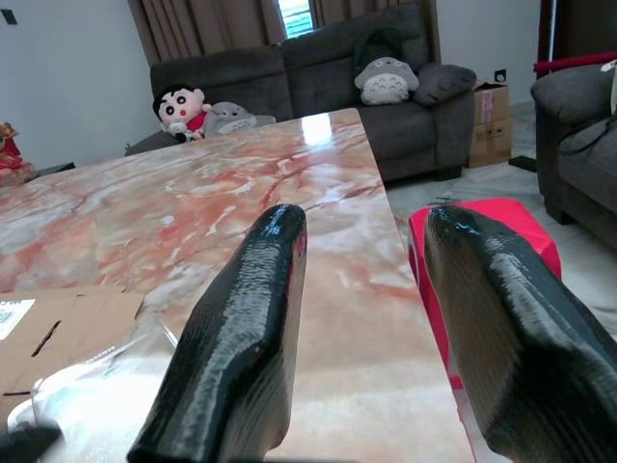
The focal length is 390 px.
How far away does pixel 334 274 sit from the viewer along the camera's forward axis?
0.329 metres

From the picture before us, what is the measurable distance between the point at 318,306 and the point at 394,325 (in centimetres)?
6.1

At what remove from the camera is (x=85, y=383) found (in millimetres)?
273

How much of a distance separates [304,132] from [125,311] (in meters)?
0.536

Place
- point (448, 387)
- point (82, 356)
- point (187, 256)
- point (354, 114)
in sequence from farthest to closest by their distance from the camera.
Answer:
1. point (354, 114)
2. point (187, 256)
3. point (82, 356)
4. point (448, 387)

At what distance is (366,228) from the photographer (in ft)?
1.264

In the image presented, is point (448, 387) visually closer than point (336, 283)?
Yes

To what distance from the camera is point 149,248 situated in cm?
45.1

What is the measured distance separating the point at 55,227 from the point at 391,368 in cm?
58.4

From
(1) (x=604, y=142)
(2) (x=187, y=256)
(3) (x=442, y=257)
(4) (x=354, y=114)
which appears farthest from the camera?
(1) (x=604, y=142)

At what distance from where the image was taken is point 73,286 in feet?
1.344

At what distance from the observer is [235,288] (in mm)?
62

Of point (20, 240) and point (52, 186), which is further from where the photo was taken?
point (52, 186)

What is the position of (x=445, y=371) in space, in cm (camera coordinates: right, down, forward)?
(8.0, 8.4, 22.1)

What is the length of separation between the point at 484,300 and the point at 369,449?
0.518 feet

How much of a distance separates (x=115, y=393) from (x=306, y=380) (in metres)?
0.130

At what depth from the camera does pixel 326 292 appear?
1.013ft

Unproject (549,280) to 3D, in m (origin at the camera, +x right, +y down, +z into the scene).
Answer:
(0.039, 0.009, 0.062)

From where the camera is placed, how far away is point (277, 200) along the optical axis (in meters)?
0.498

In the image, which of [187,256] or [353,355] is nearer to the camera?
[353,355]

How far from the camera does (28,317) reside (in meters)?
0.339

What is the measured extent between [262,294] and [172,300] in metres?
0.310

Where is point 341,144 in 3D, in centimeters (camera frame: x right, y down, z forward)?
(6.2, -13.7, 66.1)
